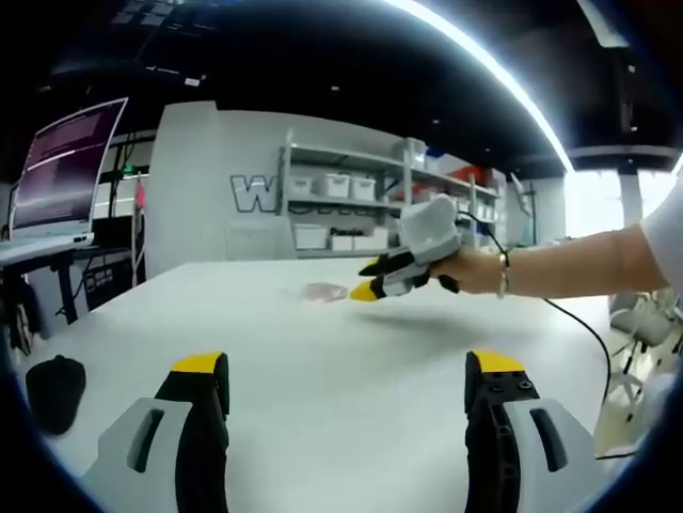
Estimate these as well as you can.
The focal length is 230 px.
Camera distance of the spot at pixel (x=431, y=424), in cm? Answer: 11.7 cm
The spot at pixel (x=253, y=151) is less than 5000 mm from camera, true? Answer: yes
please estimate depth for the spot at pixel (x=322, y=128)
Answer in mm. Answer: 2935 mm
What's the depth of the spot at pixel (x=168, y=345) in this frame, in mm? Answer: 191 mm
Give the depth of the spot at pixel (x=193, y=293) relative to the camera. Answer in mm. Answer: 424 mm
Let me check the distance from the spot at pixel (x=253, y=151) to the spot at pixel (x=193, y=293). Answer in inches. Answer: 106.5 in
